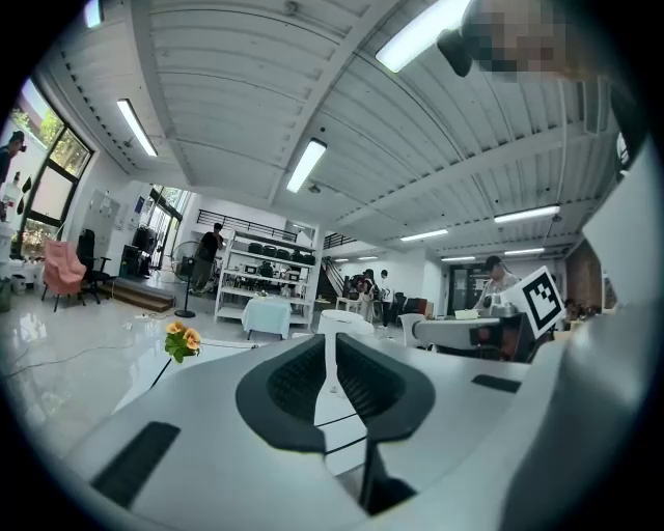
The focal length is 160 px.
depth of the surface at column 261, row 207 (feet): 11
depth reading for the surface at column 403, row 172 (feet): 7
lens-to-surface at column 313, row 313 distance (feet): 13
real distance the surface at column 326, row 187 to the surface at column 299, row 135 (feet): 4
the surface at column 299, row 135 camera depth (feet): 5
